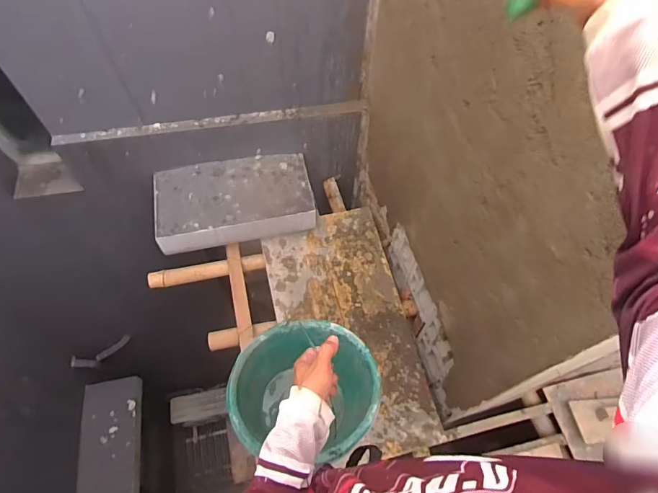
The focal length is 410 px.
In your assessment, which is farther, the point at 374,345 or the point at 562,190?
the point at 374,345

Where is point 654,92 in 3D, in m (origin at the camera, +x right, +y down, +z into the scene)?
(0.263, -0.124, 0.319)

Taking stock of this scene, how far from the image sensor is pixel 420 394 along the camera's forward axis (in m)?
1.461

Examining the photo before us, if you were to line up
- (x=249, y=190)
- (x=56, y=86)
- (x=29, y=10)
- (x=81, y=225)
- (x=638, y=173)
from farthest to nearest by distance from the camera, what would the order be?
(x=81, y=225)
(x=249, y=190)
(x=56, y=86)
(x=29, y=10)
(x=638, y=173)

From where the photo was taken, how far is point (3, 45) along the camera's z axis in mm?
1212

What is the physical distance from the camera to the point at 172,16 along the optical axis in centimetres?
121.8

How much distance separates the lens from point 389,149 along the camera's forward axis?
1530mm

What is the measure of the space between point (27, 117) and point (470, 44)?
160.7 centimetres

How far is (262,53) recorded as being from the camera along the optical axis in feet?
4.510

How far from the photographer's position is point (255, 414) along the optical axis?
0.850 m

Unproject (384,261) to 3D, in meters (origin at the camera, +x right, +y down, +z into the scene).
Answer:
(0.237, 0.065, 1.722)

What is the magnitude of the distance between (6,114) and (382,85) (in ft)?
4.465

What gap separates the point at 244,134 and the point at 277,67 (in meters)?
0.307

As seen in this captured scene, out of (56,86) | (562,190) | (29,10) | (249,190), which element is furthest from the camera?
(249,190)

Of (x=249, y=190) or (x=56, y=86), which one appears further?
(x=249, y=190)

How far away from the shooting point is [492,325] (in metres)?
1.039

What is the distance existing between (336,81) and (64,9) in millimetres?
843

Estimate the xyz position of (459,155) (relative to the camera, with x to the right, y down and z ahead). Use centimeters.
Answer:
(32.7, -22.9, 101.6)

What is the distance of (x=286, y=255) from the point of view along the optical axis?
5.593 feet

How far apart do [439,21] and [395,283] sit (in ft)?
3.315

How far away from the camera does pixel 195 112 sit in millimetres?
1517

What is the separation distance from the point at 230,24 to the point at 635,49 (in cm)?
122.4
